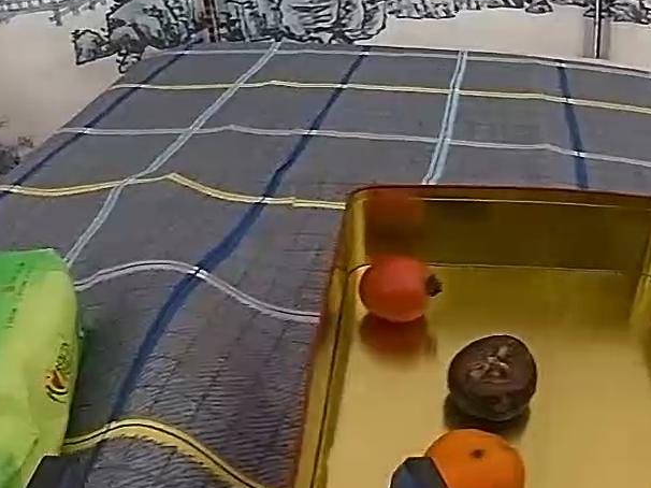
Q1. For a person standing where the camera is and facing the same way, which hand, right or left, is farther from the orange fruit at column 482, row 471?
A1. left

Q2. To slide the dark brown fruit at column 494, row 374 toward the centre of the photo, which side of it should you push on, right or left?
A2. right

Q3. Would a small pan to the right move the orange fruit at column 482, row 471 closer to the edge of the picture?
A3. no

